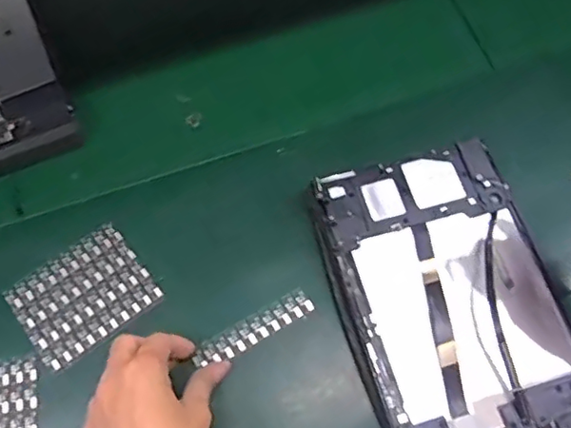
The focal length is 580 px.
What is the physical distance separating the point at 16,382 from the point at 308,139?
30.3cm

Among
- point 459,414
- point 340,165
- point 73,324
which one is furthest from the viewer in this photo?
point 340,165

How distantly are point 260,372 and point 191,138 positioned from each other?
21.7 cm

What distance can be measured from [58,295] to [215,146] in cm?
18.1

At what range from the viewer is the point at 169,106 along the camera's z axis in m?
0.543

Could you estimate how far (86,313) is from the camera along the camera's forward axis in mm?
460

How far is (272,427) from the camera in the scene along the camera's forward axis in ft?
1.402

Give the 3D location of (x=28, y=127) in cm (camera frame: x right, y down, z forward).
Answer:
(-22.3, -7.5, 50.6)

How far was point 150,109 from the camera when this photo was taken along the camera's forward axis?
1.780 ft

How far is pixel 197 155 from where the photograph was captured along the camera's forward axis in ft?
1.704

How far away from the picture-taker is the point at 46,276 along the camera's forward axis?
0.470 m

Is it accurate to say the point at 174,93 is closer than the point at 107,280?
No

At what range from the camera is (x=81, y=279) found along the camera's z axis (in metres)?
0.472

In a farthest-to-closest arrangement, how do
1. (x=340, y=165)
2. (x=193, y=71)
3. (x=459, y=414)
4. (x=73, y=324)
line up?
(x=193, y=71)
(x=340, y=165)
(x=73, y=324)
(x=459, y=414)

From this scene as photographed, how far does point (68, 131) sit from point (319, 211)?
227 mm

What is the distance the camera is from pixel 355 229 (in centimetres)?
46.1

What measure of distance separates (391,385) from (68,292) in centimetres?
26.2

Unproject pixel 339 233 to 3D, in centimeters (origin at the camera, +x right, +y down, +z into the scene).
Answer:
(4.2, 1.5, 45.9)

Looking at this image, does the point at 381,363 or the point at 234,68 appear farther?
the point at 234,68

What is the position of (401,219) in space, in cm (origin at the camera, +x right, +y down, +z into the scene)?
(9.3, 0.4, 47.1)

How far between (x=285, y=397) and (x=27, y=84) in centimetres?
35.4

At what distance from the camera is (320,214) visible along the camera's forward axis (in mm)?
469

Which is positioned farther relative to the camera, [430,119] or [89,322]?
[430,119]
